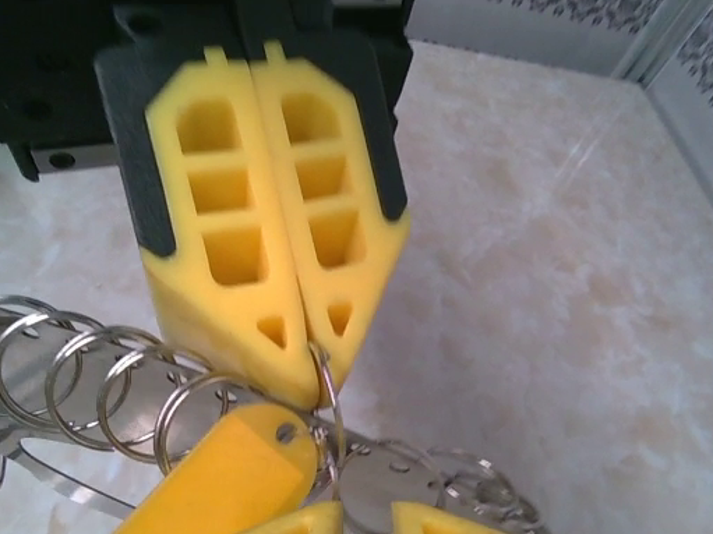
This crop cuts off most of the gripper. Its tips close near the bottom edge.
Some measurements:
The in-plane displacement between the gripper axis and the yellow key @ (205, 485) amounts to 28 millimetres left and 7 millimetres up.
